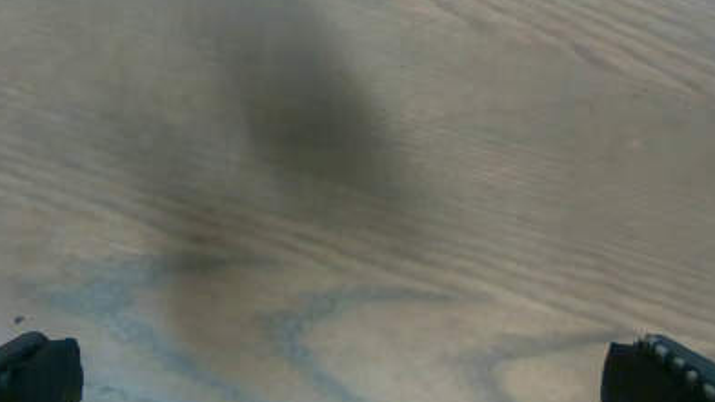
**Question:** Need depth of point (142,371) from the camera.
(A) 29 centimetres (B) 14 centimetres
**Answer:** A

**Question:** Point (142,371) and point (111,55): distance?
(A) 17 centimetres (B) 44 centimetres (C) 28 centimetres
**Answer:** A

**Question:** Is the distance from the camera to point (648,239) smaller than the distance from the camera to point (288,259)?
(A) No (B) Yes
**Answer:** A

